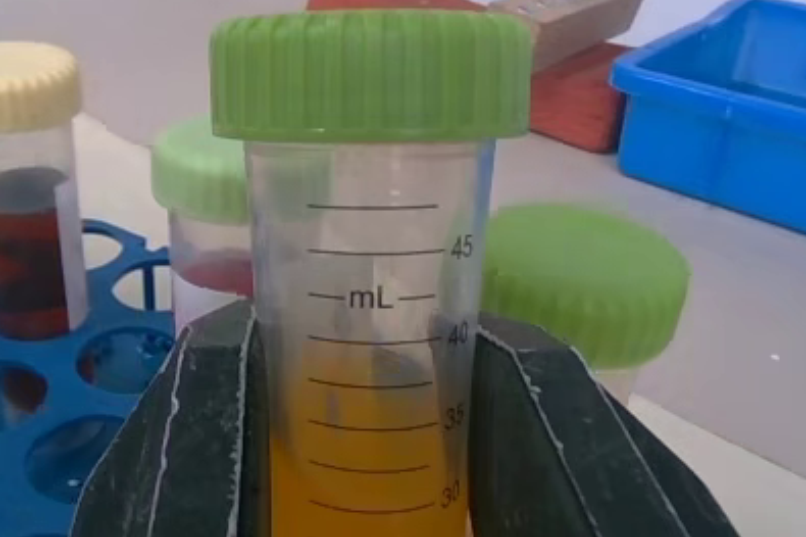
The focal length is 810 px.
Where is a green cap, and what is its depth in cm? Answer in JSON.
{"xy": [376, 74], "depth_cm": 7.3}
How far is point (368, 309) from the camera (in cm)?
8.0
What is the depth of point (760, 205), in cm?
37.6
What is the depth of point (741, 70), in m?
0.543
